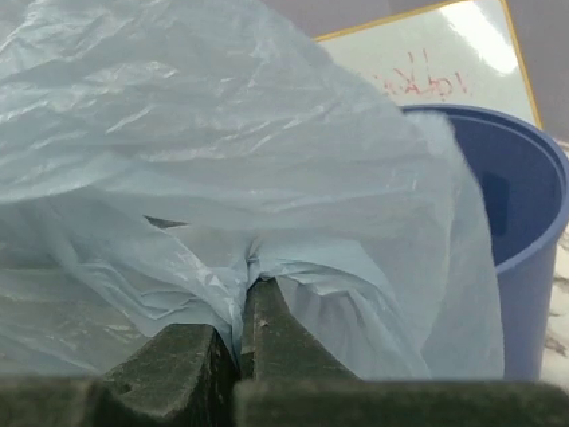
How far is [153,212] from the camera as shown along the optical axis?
14.2cm

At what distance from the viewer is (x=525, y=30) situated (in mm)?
872

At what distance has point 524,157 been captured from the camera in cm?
49.1

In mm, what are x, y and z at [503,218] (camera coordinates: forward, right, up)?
(547, 204, -4)

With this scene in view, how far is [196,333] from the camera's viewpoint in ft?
0.311

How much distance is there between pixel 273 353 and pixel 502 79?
0.815m

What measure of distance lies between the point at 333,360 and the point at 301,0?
0.971 meters

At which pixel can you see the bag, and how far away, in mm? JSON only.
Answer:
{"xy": [138, 143], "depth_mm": 146}

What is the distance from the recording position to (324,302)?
137 mm

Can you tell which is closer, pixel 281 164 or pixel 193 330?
pixel 193 330

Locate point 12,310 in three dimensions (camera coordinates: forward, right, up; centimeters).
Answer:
(13.8, -6.6, -2.3)

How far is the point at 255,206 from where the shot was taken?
0.477ft

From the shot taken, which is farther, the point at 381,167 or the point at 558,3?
the point at 558,3

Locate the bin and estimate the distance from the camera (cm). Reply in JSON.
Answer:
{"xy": [515, 191], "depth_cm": 51.7}

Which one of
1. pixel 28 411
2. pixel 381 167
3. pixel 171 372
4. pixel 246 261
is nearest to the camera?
pixel 28 411

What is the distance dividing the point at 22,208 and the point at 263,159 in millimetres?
60

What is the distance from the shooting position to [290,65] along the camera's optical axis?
0.166m

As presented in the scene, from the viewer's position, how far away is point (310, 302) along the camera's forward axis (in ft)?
0.442
